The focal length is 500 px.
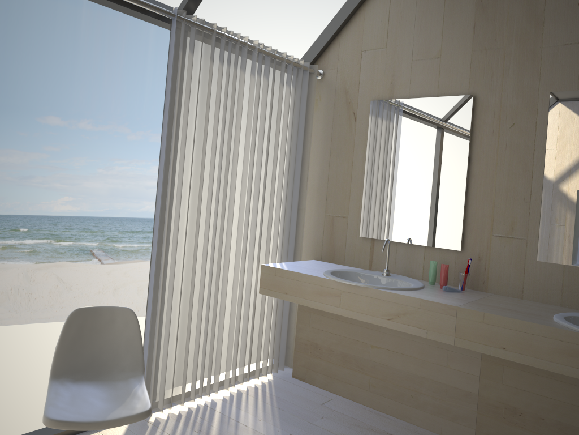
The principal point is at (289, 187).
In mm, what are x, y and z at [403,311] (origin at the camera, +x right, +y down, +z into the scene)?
(554, 598, 2421)

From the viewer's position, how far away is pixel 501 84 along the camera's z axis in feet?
8.90

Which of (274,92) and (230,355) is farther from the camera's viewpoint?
(274,92)

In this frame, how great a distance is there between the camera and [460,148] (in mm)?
2809

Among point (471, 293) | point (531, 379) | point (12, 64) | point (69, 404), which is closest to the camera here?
point (69, 404)

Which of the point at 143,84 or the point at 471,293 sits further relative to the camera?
the point at 143,84

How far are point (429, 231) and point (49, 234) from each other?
11.0 metres

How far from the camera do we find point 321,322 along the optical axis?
3.20 metres

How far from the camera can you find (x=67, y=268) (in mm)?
11962

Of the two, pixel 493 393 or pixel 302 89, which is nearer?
pixel 493 393

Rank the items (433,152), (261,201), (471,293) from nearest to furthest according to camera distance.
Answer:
1. (471,293)
2. (433,152)
3. (261,201)

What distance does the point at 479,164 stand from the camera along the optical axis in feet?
9.06

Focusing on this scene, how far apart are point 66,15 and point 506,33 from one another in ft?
37.8

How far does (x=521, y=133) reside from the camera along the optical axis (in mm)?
2632

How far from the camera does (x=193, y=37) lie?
103 inches

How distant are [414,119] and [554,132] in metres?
0.76

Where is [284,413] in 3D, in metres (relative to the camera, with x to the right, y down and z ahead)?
(-0.03, 1.25, 2.78)

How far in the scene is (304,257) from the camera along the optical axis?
3.49 meters

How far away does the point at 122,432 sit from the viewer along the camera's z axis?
242 centimetres

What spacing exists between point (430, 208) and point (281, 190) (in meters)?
0.93

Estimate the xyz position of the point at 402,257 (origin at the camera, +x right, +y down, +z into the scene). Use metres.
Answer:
(0.68, 0.43, 3.02)

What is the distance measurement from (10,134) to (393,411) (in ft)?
36.2

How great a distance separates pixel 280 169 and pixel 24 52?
34.1 feet
